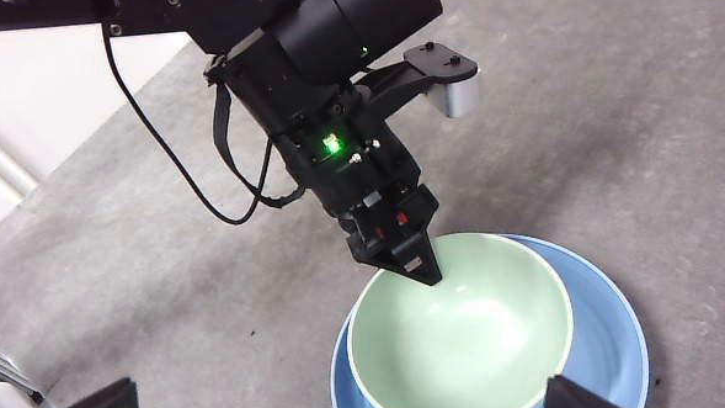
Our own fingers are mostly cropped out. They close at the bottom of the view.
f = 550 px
Prompt: By how much should the gripper move forward to bring its tips level with the plate at (608, 335) (centimetres)? Digits only.
Response: 20.3

Prompt: Quick one: lateral offset from the jaws to the plate at (608, 335) (centimetres)? Digits only. Count right as positive.
Response: 16.6

Prompt: To center the gripper on the bowl at (460, 335), go left or right?
Response: right

Prompt: How much does the wrist need to advance for the fingertips to be even with the bowl at (460, 335) (centimetres)? Digits only.
Response: 23.6

